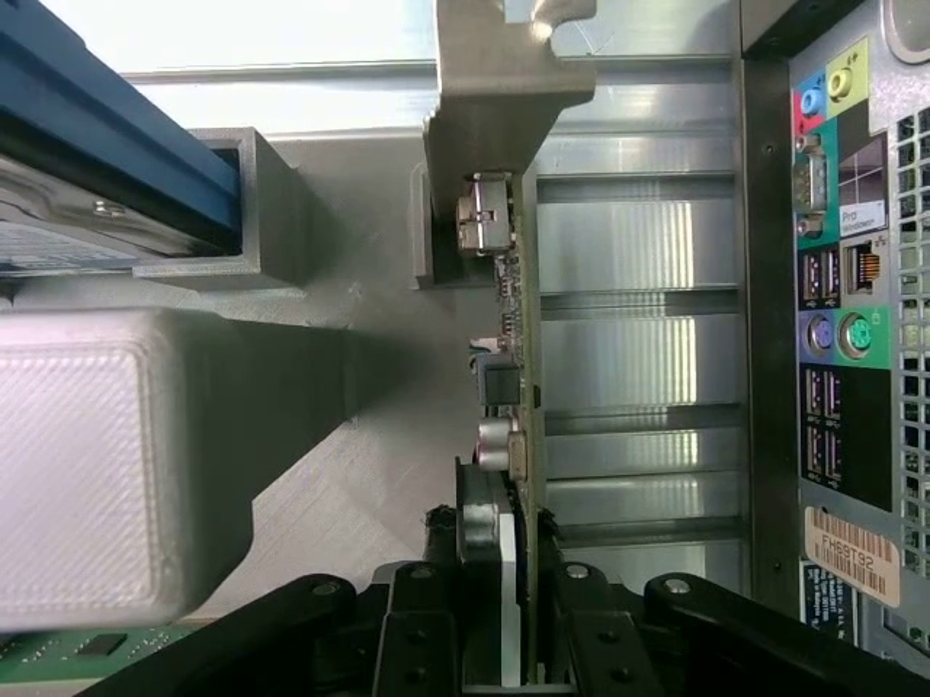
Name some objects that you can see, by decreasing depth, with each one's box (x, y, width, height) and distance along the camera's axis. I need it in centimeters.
green circuit board: [0, 624, 198, 61], 17.3 cm
white plastic box: [0, 309, 344, 323], 4.7 cm

